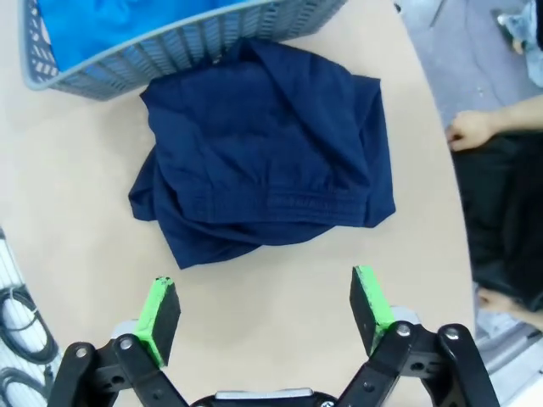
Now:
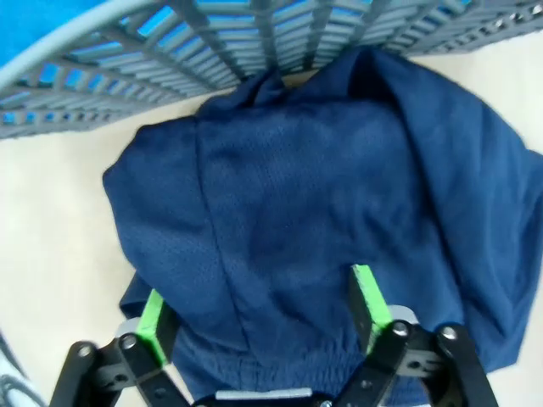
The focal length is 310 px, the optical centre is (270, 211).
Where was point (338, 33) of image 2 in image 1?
[231, 35]
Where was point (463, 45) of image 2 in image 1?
[300, 29]
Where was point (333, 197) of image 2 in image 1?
[236, 101]
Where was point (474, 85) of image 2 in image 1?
[319, 50]
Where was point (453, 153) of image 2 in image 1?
[293, 77]
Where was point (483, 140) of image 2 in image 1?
[311, 70]
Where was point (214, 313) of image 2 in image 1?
[188, 152]
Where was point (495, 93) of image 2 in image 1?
[335, 52]
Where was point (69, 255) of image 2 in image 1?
[88, 182]
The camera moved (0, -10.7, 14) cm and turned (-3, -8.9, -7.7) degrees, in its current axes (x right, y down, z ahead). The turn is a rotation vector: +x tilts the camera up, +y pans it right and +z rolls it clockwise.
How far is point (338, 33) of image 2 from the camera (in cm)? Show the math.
In image 1: (231, 35)
Lens distortion: too large to triangulate
Depth ≈ 9.5 cm
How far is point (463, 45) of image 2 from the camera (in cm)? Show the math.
In image 1: (300, 29)
Lens distortion: too large to triangulate
Depth ≈ 12.2 cm
